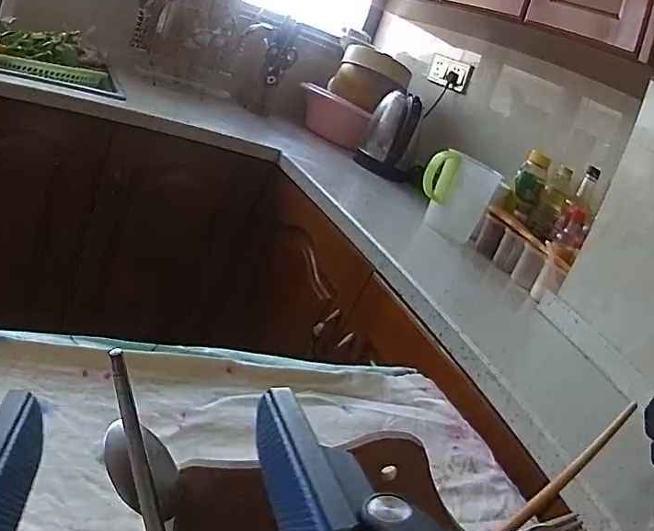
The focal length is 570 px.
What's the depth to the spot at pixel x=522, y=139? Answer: Somewhere near 53.0 inches.
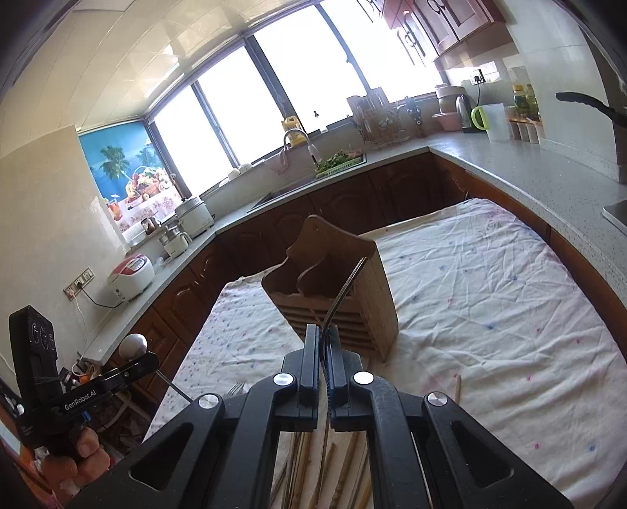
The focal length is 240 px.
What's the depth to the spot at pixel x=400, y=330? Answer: Somewhere near 12.6 inches.
